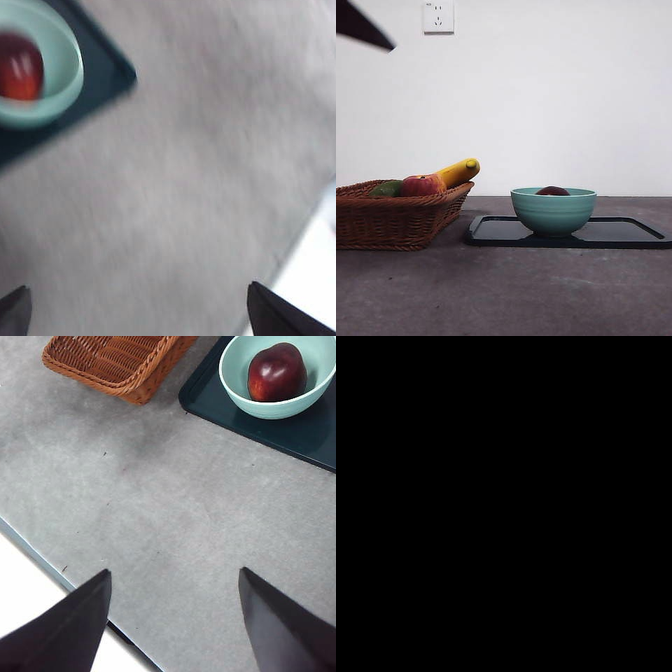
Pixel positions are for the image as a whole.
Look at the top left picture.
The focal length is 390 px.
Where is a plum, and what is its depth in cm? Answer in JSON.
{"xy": [11, 66], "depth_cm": 33.8}
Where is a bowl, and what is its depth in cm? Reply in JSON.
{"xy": [62, 54], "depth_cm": 38.6}
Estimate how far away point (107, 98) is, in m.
0.436
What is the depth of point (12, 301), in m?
0.109
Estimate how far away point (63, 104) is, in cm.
37.2
